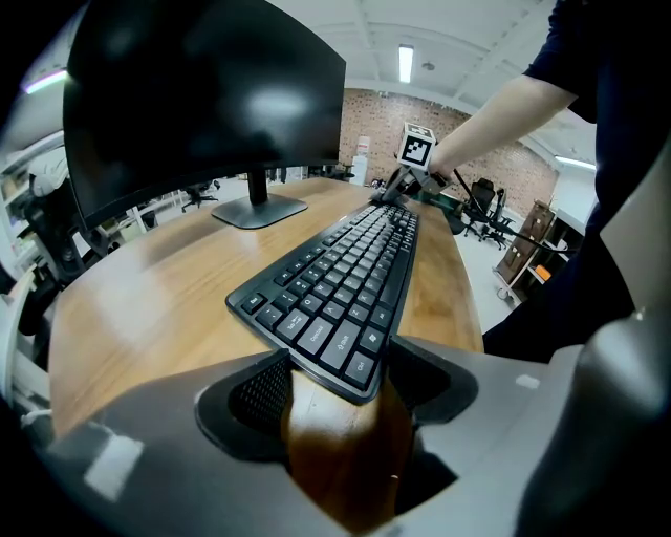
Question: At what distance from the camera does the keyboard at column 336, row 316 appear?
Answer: 12.5 cm

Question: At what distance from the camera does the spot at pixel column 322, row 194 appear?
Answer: 48.4 cm

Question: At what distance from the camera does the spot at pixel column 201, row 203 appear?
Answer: 236.3 cm

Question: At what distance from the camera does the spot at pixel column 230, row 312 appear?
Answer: 11.9 cm

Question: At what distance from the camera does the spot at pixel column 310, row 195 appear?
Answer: 46.2 cm

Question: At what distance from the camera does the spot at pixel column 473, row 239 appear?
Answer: 264.2 cm

